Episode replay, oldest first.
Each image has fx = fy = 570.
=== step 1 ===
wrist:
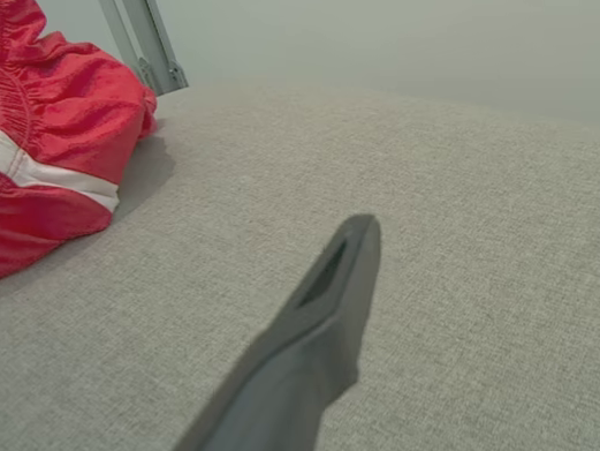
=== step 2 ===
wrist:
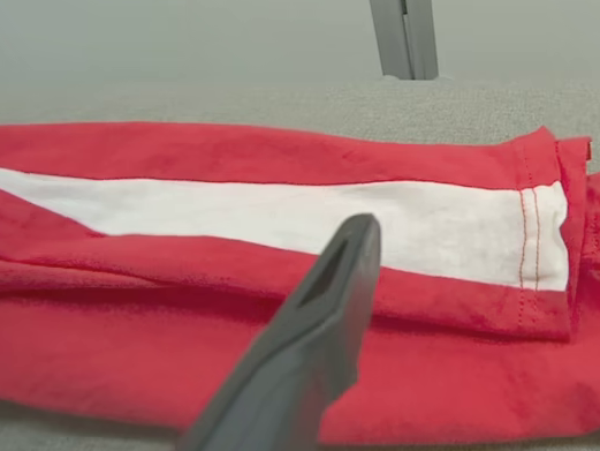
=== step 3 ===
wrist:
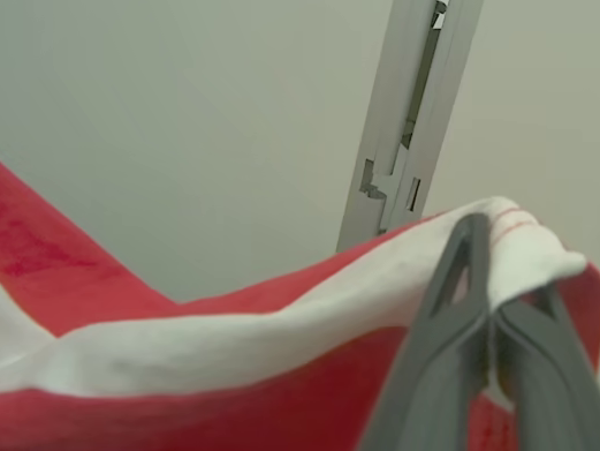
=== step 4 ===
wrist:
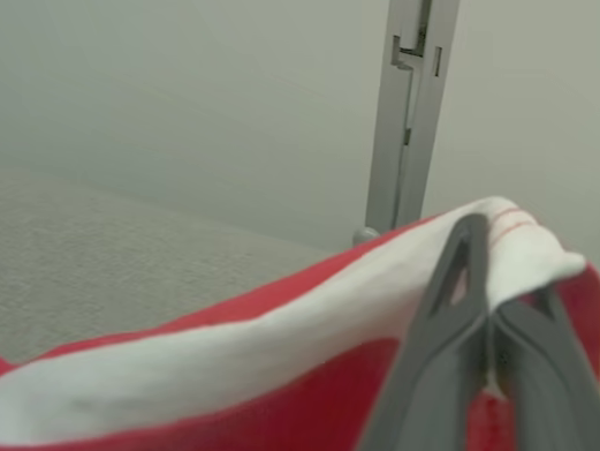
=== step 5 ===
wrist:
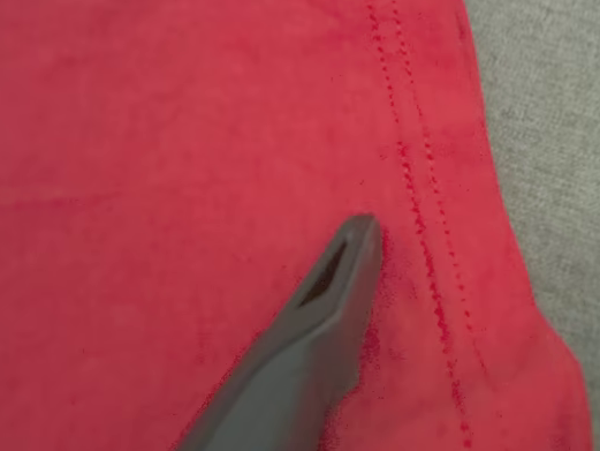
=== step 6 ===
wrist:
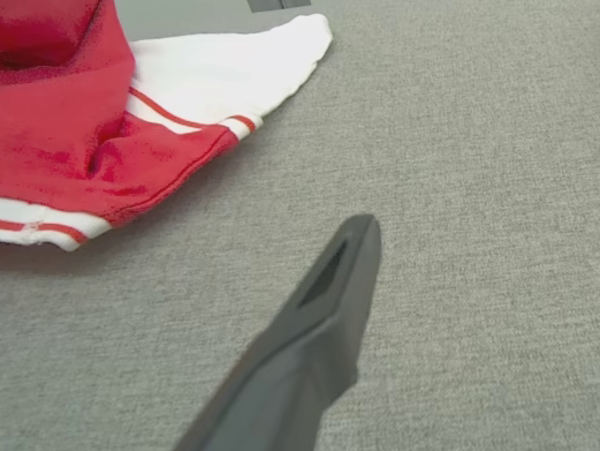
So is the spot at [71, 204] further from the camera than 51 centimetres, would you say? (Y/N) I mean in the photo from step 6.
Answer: N
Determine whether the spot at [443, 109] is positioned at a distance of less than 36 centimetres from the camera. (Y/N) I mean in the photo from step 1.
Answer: N
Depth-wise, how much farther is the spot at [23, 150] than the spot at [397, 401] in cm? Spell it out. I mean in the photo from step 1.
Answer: fourteen centimetres
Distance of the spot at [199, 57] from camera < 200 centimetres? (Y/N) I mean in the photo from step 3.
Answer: Y
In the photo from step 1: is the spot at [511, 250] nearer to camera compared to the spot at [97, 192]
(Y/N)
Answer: Y
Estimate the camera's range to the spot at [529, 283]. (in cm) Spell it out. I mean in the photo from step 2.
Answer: nineteen centimetres
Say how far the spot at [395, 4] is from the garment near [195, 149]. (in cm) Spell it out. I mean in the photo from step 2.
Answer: fifty centimetres
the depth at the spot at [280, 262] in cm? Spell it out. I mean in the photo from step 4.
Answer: forty-seven centimetres
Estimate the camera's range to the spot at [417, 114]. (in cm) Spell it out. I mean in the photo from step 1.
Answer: forty-six centimetres
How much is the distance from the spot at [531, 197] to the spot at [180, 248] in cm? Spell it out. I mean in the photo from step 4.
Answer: forty-one centimetres
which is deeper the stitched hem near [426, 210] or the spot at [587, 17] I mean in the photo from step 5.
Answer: the spot at [587, 17]
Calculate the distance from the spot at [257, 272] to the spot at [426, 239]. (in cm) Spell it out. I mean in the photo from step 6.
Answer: six centimetres
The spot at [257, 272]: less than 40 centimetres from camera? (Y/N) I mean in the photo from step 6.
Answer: Y
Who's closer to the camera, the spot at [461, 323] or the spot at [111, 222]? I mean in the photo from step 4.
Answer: the spot at [461, 323]
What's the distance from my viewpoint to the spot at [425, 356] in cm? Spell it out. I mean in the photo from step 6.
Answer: seventeen centimetres
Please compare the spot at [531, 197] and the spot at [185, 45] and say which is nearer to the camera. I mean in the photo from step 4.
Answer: the spot at [531, 197]
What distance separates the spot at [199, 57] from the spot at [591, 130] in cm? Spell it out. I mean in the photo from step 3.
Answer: forty-one centimetres
